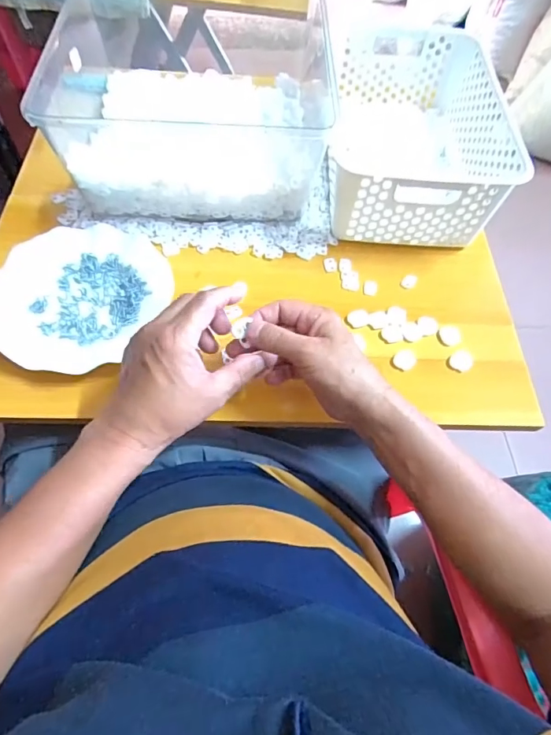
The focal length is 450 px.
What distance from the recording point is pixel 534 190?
5.575 ft

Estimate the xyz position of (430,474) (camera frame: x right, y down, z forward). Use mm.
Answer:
(123, 85, 357)

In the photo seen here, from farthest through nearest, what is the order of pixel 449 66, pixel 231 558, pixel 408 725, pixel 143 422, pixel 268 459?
pixel 449 66 → pixel 268 459 → pixel 143 422 → pixel 231 558 → pixel 408 725

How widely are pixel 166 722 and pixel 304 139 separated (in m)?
0.59

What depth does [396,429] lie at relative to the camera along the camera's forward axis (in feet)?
1.17

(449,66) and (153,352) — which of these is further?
(449,66)

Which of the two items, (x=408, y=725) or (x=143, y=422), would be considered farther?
(x=143, y=422)

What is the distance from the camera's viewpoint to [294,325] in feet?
1.32

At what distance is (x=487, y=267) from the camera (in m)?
0.55

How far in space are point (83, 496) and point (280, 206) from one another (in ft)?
1.24

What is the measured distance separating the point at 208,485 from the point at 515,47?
1.99 m

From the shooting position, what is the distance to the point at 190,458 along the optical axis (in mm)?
439

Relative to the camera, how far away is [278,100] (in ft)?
2.02

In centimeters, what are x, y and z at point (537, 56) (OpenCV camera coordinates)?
(90.7, -107.9, 156.0)

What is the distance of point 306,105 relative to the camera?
618 millimetres

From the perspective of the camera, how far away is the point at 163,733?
0.615ft

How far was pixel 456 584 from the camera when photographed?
0.38 m

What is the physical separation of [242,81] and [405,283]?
38.8cm

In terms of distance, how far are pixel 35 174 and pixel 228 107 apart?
0.883 ft

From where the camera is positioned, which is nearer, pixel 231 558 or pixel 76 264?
pixel 231 558

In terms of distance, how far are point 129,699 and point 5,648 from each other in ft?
0.45

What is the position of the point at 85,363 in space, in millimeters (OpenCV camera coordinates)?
(-186, -3, 440)

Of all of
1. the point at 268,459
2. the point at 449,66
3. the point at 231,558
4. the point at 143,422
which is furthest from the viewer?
the point at 449,66
